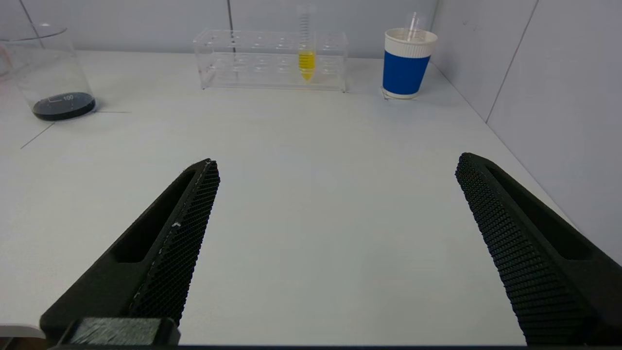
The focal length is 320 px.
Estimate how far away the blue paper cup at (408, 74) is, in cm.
48.3
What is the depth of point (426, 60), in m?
0.47
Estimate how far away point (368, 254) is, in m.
0.26
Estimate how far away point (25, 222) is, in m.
0.28
